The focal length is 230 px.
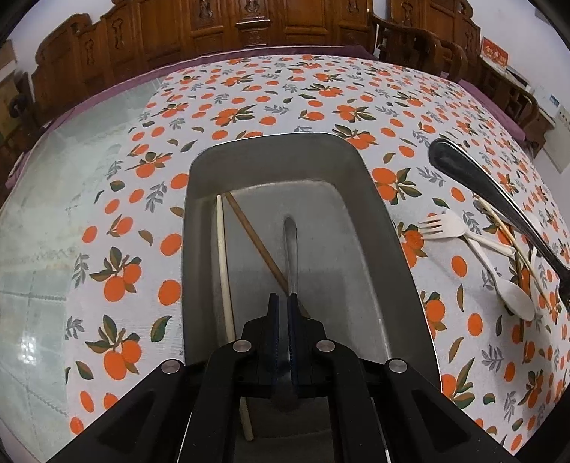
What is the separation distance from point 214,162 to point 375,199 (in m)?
0.122

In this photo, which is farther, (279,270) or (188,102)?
(188,102)

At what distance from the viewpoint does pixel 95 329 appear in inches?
5.42

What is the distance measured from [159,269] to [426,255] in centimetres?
22.8

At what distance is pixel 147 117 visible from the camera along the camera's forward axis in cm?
30.2

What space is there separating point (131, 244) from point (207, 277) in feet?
0.314

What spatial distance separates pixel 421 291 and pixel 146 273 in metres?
0.227

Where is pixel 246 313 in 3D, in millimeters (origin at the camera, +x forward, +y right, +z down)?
(150, -26, 57)

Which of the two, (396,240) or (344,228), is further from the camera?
(344,228)

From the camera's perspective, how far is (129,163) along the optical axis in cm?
24.2

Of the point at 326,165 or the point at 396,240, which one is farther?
the point at 326,165

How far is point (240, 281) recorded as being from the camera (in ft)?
0.532

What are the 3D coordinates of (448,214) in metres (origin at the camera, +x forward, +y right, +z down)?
(0.183, 0.159, -0.019)

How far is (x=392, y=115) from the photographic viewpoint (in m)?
0.289

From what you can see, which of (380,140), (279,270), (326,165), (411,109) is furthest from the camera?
(411,109)

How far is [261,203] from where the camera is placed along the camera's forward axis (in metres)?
0.197

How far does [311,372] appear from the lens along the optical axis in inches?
2.62

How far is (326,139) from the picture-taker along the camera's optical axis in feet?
0.553

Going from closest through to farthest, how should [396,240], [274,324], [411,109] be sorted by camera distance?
1. [274,324]
2. [396,240]
3. [411,109]

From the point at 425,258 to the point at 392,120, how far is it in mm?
218

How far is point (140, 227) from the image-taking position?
190 millimetres

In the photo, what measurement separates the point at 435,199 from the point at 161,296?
0.275 meters

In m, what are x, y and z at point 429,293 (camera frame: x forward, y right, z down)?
(0.156, 0.118, 0.049)
